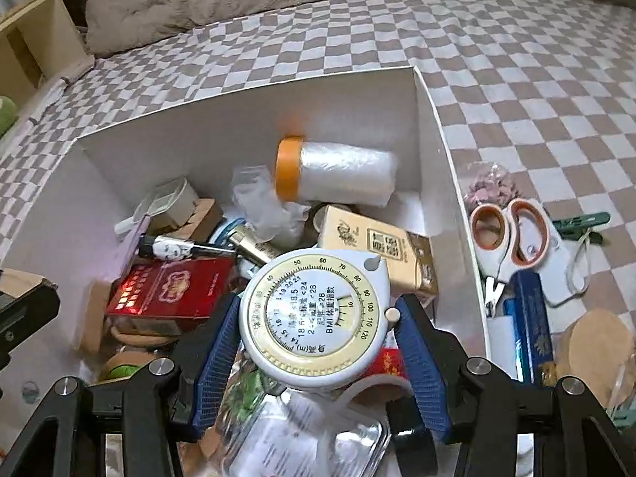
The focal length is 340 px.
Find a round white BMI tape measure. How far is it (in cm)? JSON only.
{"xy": [315, 323], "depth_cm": 10.9}
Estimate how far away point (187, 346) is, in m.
0.086
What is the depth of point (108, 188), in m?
0.304
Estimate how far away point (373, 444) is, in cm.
14.4
